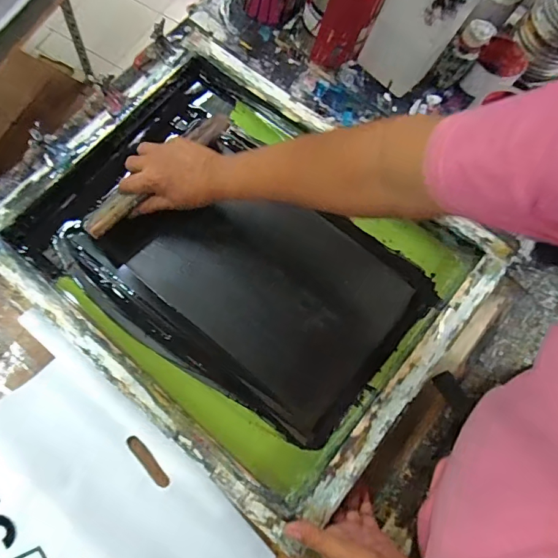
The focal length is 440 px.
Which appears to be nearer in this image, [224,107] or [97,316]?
[97,316]

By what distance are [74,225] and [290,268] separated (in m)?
0.309

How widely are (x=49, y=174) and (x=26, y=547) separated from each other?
45.5 cm

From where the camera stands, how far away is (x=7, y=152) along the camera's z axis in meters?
1.499

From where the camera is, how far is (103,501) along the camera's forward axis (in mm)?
518

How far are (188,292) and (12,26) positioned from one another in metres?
1.055

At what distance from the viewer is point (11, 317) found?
55.9 centimetres

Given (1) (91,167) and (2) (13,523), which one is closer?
(2) (13,523)

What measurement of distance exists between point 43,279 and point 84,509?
28.1cm

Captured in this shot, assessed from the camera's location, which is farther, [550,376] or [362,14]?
[362,14]

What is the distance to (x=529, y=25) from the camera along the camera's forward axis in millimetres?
678

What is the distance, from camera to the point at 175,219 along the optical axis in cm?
61.4

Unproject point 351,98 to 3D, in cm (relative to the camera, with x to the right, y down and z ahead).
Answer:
(10.9, -28.6, 69.9)

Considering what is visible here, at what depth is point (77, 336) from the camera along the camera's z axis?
1.701 ft

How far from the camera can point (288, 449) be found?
553 mm

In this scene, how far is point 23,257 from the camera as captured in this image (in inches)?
21.51

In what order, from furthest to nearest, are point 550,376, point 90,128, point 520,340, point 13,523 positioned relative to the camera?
point 520,340, point 90,128, point 13,523, point 550,376

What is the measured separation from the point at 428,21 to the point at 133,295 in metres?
0.523

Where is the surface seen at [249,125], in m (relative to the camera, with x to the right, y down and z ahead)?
(-0.049, -0.239, 0.668)

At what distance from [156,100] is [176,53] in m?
0.077

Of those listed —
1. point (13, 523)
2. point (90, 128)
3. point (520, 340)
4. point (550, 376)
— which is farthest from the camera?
point (520, 340)

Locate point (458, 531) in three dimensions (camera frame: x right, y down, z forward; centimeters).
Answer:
(13.2, 19.0, 36.9)

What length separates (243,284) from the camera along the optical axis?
59.4cm
